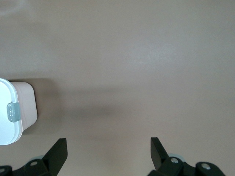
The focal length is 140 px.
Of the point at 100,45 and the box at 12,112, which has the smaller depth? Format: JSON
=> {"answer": "box at 12,112"}
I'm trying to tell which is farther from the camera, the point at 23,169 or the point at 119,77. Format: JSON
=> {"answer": "point at 119,77"}
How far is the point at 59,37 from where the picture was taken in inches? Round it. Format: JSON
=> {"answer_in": 23}
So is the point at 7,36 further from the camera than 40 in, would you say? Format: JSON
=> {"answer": false}
